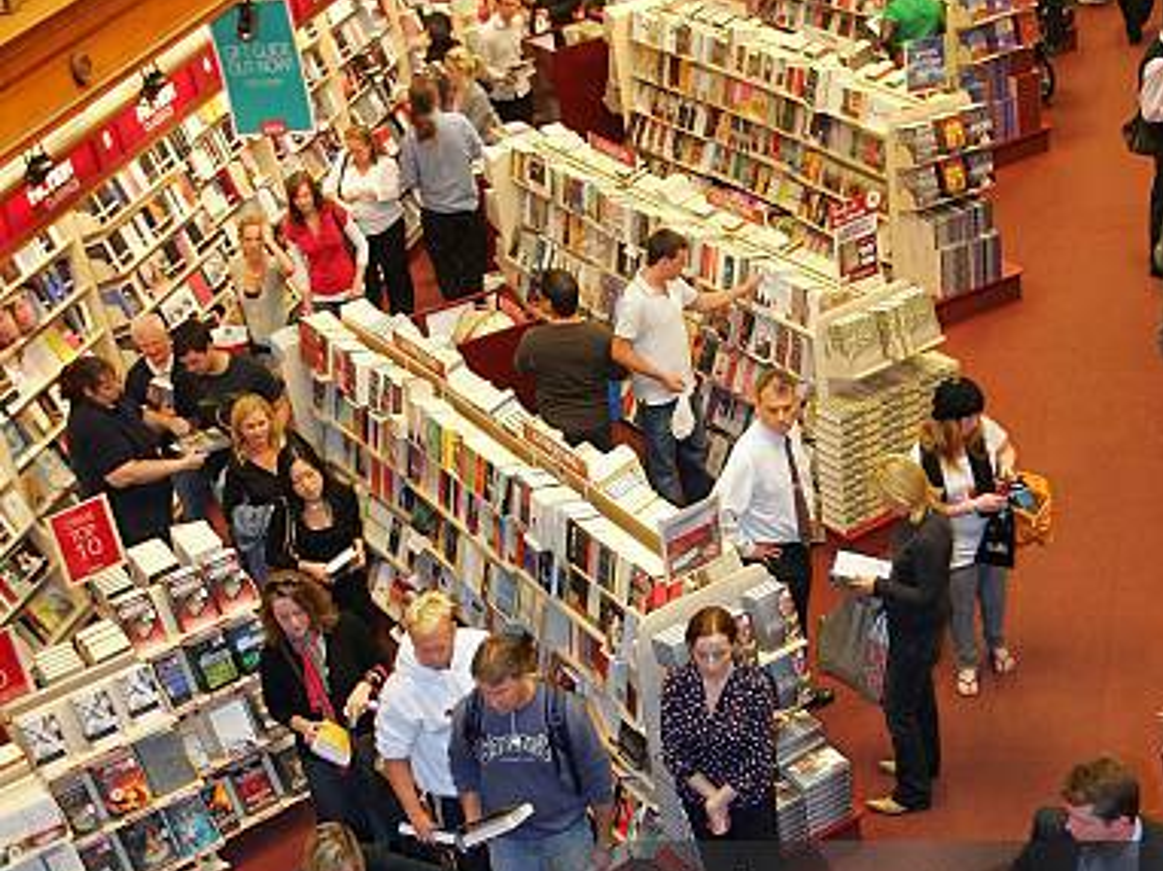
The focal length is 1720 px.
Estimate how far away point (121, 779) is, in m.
6.508
